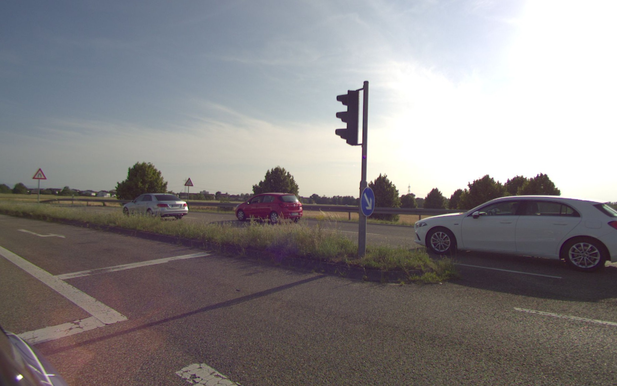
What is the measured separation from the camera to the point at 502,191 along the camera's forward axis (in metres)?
40.8

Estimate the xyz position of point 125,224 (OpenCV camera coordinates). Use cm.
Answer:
(-716, 118, 1324)

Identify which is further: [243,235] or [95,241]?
[95,241]

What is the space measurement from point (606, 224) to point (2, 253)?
43.8ft

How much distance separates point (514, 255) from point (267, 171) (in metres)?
31.1

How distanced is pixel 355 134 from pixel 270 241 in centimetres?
324

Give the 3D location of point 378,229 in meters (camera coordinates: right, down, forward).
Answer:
(2.93, 1.47, 14.16)

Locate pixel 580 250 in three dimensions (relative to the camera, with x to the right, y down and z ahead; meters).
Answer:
(5.20, 1.06, 6.53)

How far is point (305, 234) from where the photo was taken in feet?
26.6

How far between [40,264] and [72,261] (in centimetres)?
56

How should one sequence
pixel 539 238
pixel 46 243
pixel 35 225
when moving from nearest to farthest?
1. pixel 539 238
2. pixel 46 243
3. pixel 35 225

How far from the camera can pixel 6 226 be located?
15.3m

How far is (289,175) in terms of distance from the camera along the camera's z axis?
3696 centimetres

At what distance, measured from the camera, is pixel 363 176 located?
6984mm

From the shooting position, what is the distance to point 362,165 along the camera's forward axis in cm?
701

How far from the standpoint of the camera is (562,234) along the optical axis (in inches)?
264

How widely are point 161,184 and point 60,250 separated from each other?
1394 inches

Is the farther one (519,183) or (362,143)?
(519,183)

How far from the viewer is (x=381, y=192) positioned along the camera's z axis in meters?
36.9

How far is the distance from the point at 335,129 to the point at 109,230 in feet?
34.8

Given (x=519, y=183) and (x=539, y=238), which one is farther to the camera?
(x=519, y=183)

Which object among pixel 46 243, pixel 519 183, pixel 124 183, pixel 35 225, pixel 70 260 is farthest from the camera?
pixel 519 183

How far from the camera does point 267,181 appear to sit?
1429 inches
